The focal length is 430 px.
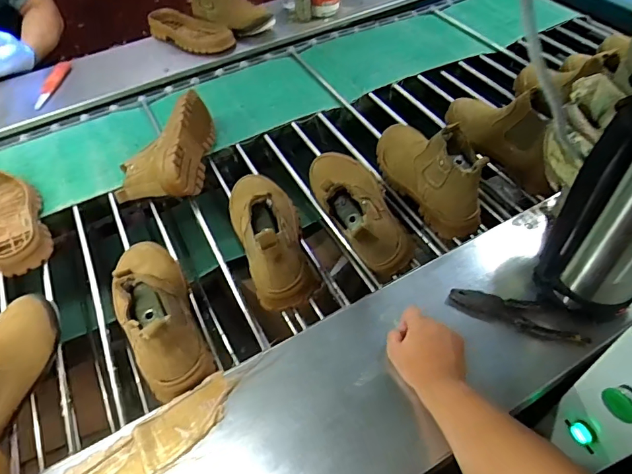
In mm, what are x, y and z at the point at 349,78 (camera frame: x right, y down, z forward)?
(92, -434, 1184)

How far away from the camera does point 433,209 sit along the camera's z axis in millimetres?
769

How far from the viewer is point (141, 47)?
127.9 centimetres

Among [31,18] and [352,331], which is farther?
[31,18]

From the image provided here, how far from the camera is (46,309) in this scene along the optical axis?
705 millimetres

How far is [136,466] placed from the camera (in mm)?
544

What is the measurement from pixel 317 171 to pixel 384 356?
0.40 m

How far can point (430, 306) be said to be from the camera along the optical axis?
2.133 feet

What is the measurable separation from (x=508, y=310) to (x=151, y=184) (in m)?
0.69

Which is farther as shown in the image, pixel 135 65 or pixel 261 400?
pixel 135 65

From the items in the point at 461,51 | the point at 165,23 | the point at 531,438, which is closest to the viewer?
the point at 531,438

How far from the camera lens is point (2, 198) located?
958 millimetres

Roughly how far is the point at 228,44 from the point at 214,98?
21.9 cm

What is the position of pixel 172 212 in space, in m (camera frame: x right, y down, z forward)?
(-0.450, -0.076, 1.399)

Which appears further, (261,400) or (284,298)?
(284,298)

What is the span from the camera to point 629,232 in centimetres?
49.0

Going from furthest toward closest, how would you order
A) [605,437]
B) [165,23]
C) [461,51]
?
[165,23] → [461,51] → [605,437]

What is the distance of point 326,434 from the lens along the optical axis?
1.811 feet

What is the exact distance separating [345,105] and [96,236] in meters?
0.92

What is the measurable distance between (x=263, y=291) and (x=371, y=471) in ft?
0.97

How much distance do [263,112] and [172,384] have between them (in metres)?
0.71

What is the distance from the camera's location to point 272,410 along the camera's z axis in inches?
22.62

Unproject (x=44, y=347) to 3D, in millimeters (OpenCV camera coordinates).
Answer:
(-406, 166, 675)
